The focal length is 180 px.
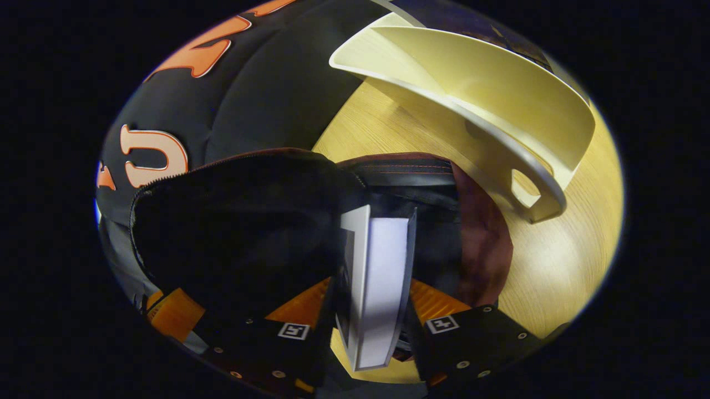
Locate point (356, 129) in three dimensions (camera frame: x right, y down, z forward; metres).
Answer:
(0.002, -0.193, 0.375)

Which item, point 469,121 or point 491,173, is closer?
point 469,121

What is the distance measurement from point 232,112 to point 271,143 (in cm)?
15.7

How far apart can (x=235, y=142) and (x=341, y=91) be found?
1.057 ft

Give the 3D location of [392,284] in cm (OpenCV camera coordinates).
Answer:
(2.2, 5.3, 9.4)

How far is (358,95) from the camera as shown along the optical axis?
1.320 feet

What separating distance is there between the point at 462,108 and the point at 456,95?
19.7 cm

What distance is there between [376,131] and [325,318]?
13.62 inches

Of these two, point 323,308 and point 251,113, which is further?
point 251,113

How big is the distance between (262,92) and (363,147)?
0.921ft

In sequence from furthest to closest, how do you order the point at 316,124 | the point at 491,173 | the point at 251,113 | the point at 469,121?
the point at 316,124 > the point at 251,113 > the point at 491,173 > the point at 469,121

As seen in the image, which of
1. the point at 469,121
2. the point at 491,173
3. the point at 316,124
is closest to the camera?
the point at 469,121

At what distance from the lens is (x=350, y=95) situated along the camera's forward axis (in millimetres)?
422

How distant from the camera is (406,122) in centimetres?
27.4

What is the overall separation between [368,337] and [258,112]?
48.4 cm

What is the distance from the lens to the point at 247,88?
0.254 meters

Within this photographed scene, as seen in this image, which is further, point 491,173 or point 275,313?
point 491,173

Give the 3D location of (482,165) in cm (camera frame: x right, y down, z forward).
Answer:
(14.3, -4.9, 16.1)

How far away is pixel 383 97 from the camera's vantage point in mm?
328

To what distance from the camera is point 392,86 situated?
4.13 inches

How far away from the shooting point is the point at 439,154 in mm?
228

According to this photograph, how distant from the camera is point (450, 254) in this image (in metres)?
0.197

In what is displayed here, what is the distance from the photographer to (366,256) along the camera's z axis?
0.307 ft
